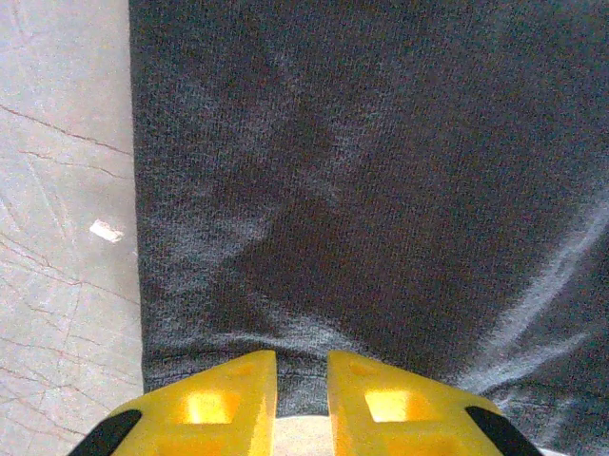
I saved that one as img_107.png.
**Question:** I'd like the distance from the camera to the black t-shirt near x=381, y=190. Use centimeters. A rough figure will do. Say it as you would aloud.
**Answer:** nine centimetres

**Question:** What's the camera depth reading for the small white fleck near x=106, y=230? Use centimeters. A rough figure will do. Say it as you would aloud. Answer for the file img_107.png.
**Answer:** nine centimetres

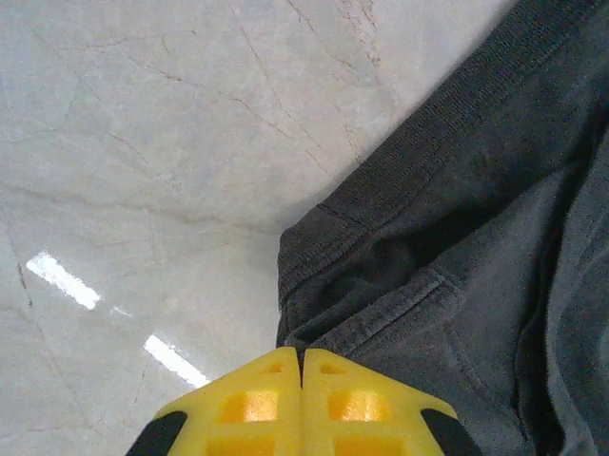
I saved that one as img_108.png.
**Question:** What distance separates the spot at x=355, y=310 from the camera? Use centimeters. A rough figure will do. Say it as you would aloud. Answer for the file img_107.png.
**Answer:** nine centimetres

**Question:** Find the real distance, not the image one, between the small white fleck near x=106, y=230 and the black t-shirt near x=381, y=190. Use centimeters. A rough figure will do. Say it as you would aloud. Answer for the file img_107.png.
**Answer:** seven centimetres

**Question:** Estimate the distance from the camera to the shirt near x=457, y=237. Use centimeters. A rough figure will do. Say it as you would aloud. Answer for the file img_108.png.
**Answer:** seventeen centimetres

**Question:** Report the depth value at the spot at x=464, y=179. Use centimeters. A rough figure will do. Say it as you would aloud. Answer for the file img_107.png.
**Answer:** nine centimetres

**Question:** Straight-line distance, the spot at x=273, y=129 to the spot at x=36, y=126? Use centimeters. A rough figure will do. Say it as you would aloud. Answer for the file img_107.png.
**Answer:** five centimetres

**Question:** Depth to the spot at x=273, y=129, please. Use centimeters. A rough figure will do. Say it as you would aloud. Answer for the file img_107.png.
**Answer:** eight centimetres

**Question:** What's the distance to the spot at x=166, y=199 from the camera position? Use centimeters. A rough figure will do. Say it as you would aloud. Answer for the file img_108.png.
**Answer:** fourteen centimetres

